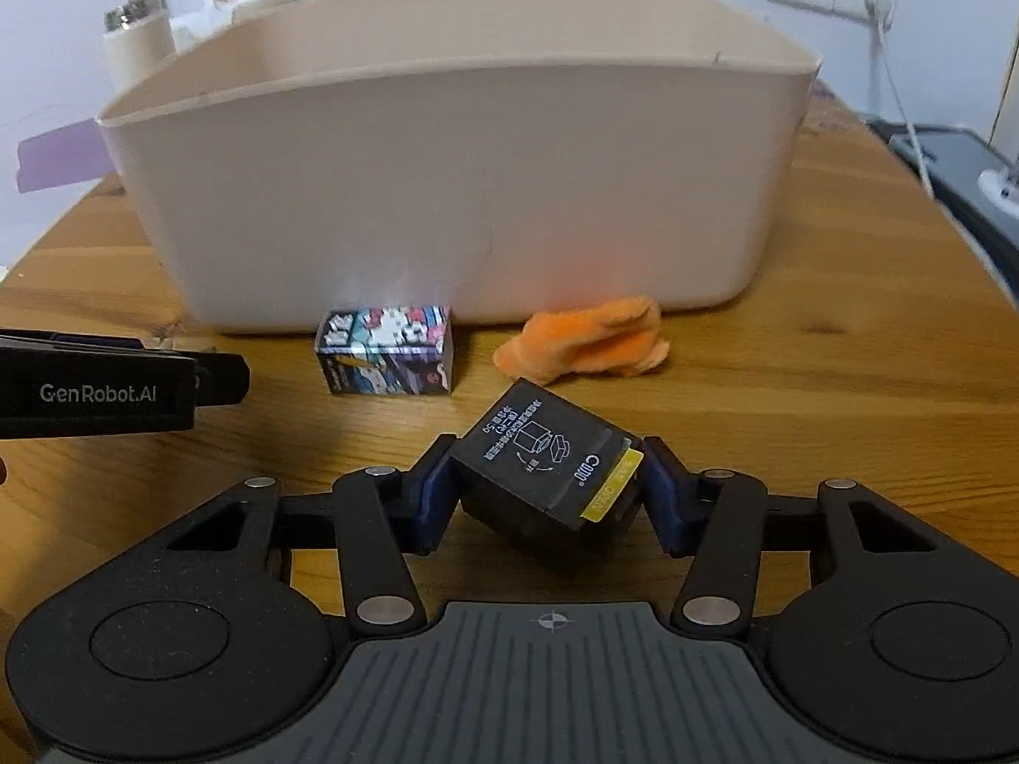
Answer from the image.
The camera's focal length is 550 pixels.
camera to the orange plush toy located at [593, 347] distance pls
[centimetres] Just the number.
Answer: 21.0
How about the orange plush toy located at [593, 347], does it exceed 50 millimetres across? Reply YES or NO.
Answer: NO
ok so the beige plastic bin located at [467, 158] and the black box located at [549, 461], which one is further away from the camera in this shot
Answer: beige plastic bin
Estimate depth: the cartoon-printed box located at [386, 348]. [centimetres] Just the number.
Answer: 19.4
